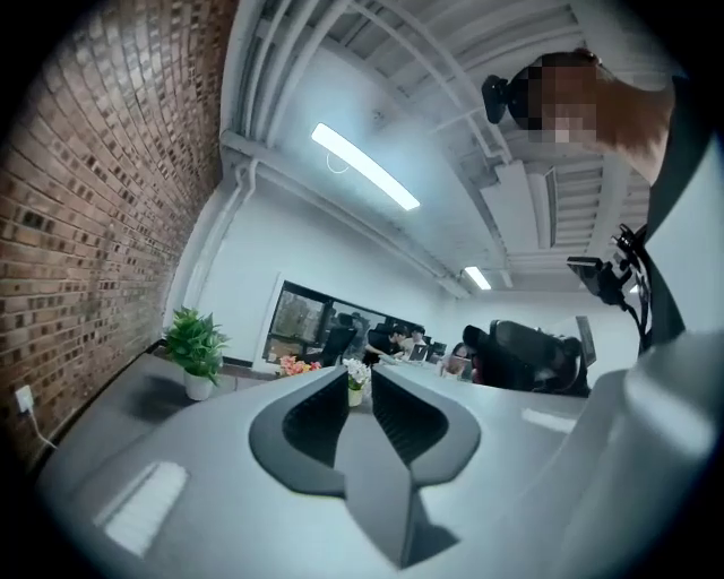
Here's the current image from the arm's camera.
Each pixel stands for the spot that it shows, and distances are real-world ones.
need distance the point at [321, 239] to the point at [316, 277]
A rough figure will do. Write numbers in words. Sixty-three centimetres.
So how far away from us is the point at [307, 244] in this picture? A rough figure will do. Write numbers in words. Two hundred fifty centimetres.
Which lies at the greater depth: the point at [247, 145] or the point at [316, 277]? The point at [316, 277].
